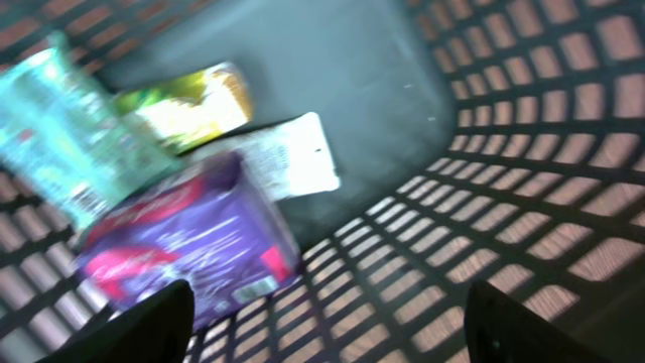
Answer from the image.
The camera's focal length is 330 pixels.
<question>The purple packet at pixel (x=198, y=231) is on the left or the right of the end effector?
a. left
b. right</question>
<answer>a.</answer>
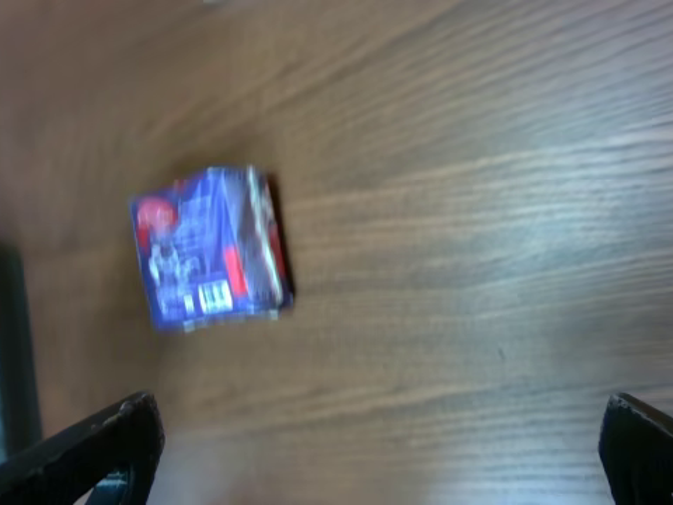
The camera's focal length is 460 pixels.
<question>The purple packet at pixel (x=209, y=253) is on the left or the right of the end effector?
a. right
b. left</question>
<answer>b.</answer>
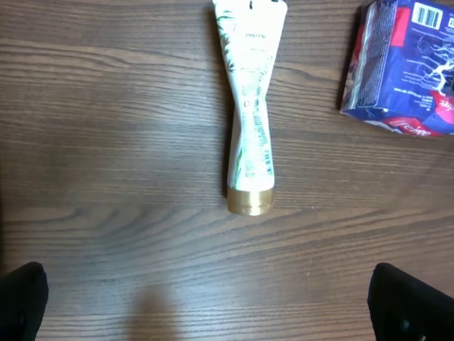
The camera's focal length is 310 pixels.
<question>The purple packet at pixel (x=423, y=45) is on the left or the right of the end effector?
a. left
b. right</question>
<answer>b.</answer>
